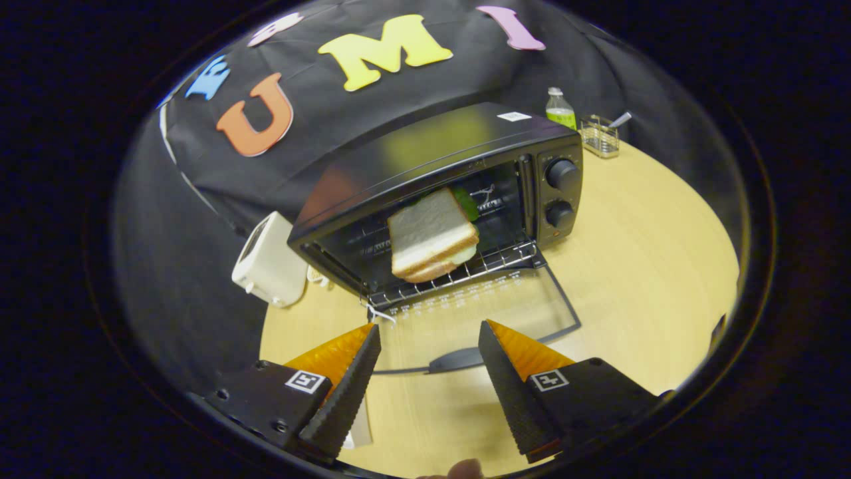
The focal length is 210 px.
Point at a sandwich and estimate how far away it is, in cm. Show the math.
Location: (432, 236)
Edges: (391, 258), (468, 219)
Size in pixels = √((468 - 391)² + (258 - 219)²) = 86 px
Actual size ≈ 10.3 cm
Distance from the camera = focal length · actual size / size in pixels = 210 · 10.3 / 86 = 25.2 cm
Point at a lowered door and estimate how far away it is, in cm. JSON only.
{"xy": [492, 309], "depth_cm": 27.0}
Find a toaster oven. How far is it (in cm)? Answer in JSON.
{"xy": [439, 193], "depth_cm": 29.3}
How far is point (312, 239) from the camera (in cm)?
20.4
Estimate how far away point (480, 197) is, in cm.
34.5
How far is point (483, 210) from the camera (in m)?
0.345
